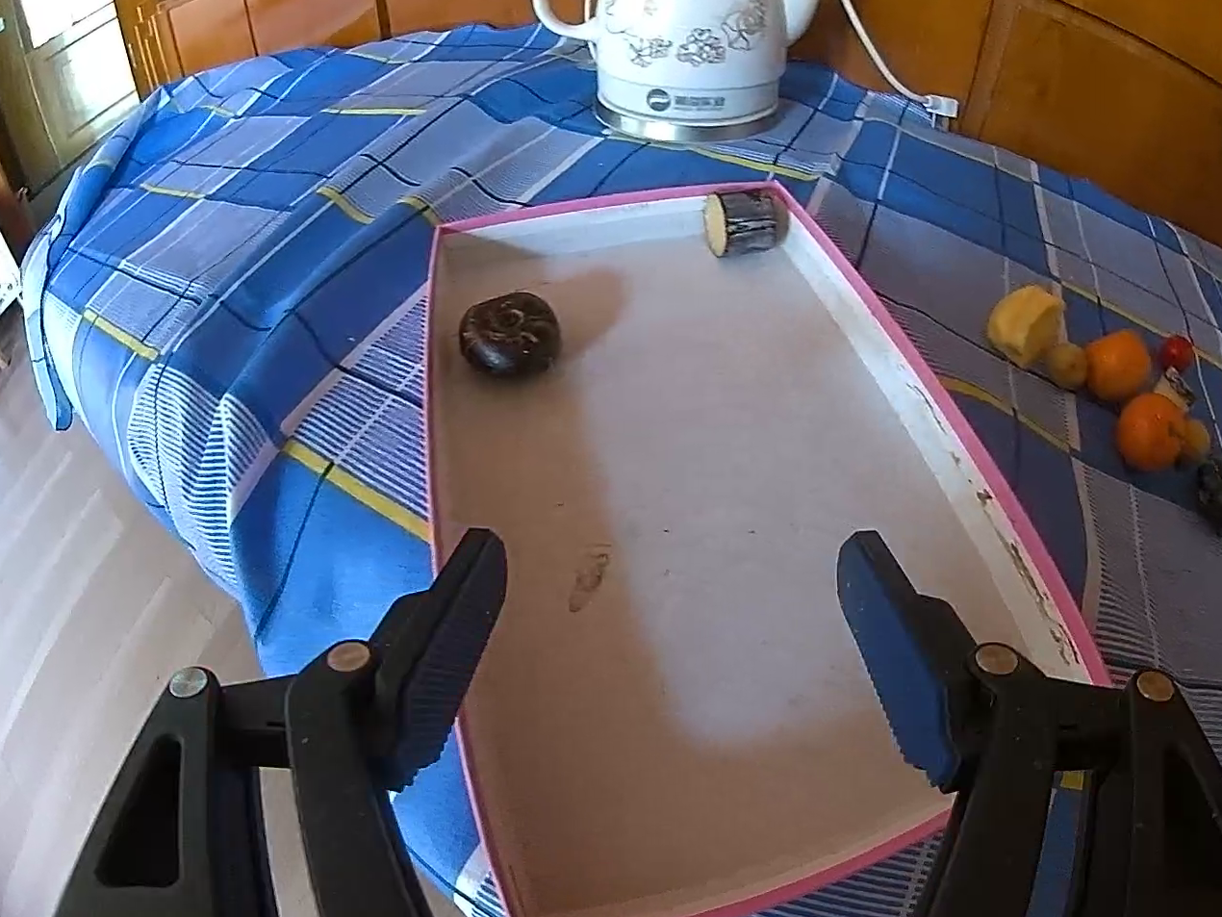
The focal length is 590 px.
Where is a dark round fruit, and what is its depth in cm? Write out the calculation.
Location: (511, 337)
Edges: (460, 347), (559, 324)
Span in pixels = √((559 - 460)² + (347 - 324)²) = 102 px
Real span ≈ 4.3 cm
Depth = focal length × real span / span in pixels = 590 × 4.3 / 102 = 24.9 cm
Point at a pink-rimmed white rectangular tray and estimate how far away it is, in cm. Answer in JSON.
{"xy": [676, 745], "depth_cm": 15.3}
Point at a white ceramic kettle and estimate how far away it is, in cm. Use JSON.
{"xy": [693, 24], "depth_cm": 35.3}
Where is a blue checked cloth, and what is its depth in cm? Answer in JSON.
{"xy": [228, 280], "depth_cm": 27.7}
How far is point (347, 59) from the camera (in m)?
0.59
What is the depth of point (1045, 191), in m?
0.42
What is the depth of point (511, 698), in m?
0.16
